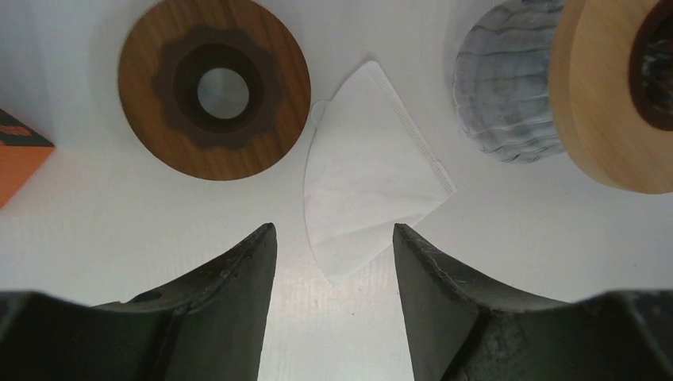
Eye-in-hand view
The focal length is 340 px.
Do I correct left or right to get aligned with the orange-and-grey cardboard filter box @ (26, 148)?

Left

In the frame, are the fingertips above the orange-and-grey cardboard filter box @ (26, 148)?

No

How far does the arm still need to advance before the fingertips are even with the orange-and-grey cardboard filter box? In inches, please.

Approximately 1.6 in

